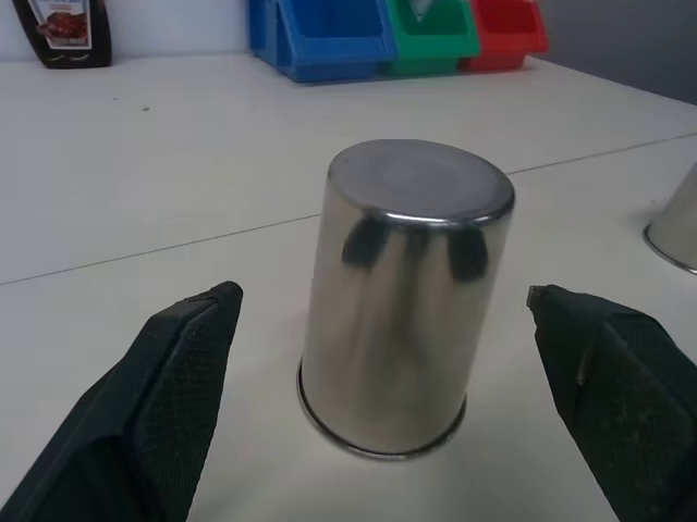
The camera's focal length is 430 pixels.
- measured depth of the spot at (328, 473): 5.1 in
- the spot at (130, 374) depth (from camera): 2.5 in
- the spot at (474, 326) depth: 4.8 in
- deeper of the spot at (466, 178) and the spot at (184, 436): the spot at (466, 178)
